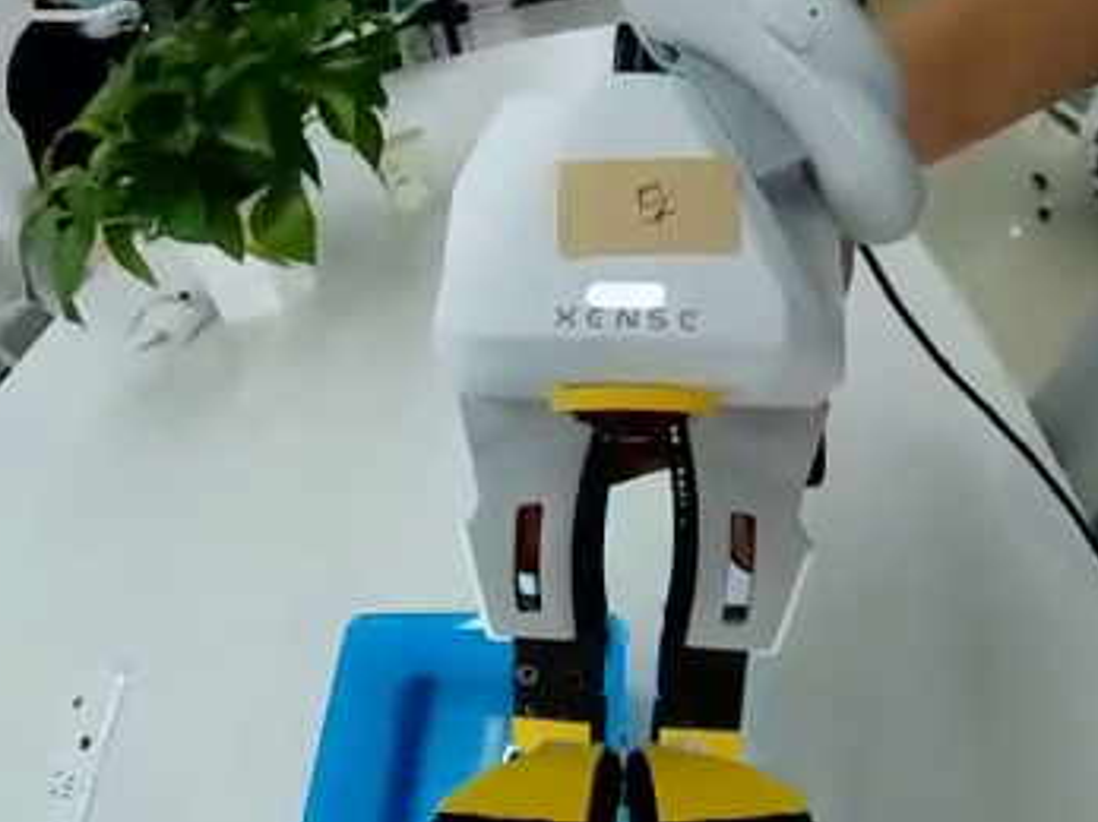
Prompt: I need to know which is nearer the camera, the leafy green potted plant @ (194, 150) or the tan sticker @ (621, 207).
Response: The tan sticker is closest.

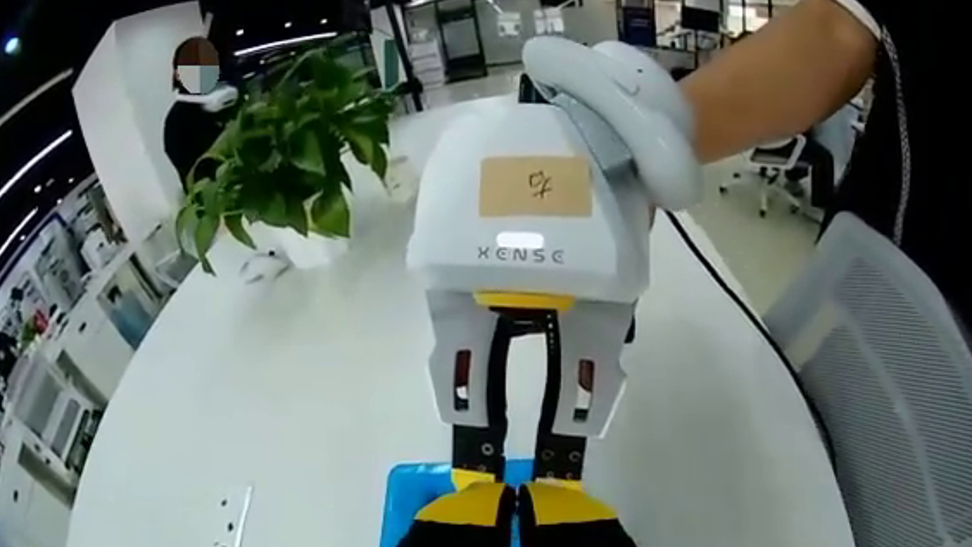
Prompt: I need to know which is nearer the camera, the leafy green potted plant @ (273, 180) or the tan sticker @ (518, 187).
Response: The tan sticker is closest.

